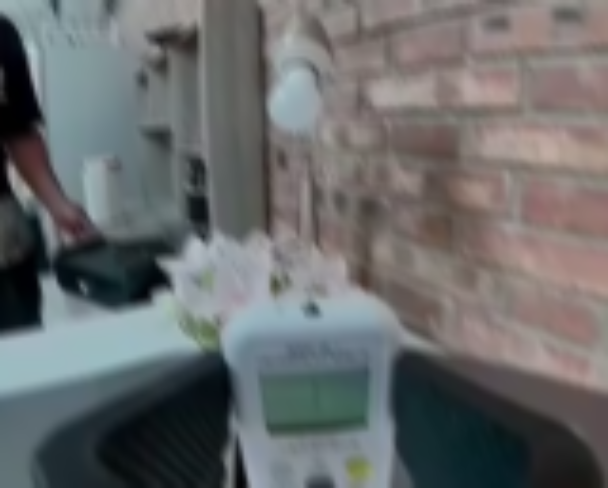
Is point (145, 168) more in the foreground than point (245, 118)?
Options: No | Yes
No
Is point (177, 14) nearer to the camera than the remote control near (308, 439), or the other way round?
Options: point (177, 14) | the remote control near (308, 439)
the remote control near (308, 439)
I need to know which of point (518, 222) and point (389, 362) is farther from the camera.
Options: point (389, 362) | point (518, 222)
point (518, 222)
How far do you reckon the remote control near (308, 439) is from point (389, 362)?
1 inch
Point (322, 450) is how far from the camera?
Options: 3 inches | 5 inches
3 inches
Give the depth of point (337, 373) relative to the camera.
3 inches
